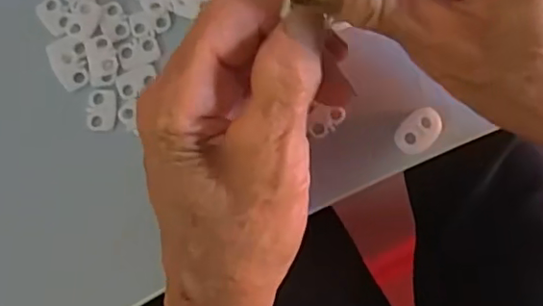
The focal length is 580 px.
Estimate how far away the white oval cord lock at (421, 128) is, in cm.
25.4
